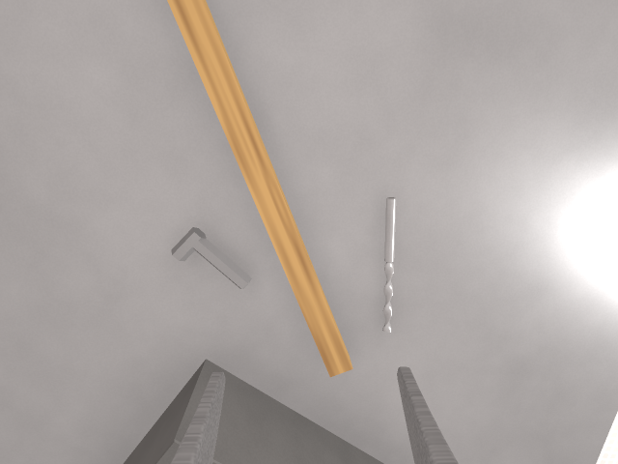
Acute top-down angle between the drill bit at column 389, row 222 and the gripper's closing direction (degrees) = 90
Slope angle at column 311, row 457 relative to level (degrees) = 90
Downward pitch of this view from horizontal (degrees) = 75
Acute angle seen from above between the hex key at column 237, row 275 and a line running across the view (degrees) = 45
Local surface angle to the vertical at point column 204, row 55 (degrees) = 90
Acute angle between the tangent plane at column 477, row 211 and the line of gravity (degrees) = 90
